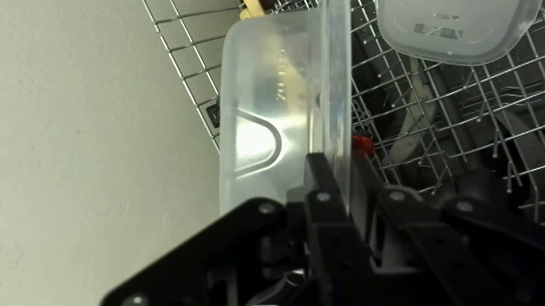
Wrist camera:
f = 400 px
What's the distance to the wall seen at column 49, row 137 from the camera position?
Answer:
19.8 in.
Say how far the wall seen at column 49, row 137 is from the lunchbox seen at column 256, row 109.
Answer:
16.3 in.
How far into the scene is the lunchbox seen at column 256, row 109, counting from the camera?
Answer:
7.5 in.
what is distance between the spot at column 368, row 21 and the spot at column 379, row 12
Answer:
4.1 in.
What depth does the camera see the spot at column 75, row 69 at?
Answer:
21.5 in.
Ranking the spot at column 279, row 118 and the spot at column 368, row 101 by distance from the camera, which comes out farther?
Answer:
The spot at column 368, row 101.
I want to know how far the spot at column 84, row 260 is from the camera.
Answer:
19.8 in.
